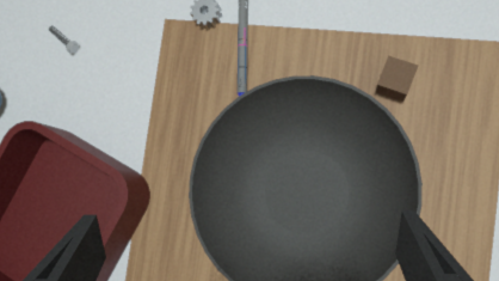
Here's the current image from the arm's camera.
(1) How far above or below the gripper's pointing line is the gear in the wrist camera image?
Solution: That's 0.3 cm up, gripper frame.
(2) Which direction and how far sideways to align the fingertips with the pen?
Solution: From here, 1.7 cm left.
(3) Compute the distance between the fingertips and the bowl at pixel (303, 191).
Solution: Roughly 30.4 cm.
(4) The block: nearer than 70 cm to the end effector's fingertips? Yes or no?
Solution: Yes
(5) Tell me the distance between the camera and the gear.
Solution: Roughly 46.8 cm.
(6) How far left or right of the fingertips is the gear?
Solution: 5.8 cm left, more or less.
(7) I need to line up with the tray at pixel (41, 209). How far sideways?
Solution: Estimate: 23.4 cm left.
